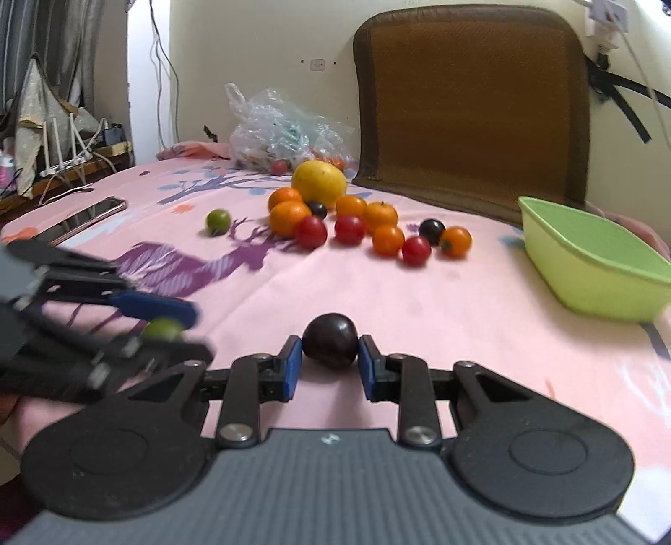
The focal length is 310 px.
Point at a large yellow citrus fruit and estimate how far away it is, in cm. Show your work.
Location: (318, 180)
Opposite edges: (293, 174), (345, 191)
Span in the image = √((345 - 293)² + (191 - 174)²) = 55 px
Real span ≈ 6.5 cm
Distance from the camera = focal length · real span / span in the image = 310 · 6.5 / 55 = 36.6 cm
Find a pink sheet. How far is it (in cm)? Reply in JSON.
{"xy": [487, 309], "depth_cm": 20.6}
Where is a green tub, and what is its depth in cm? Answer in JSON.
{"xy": [583, 269], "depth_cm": 17.4}
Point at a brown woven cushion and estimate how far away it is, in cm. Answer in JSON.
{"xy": [474, 105], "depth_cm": 39.2}
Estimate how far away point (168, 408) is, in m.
0.060
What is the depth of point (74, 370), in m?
0.086
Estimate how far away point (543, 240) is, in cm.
22.8
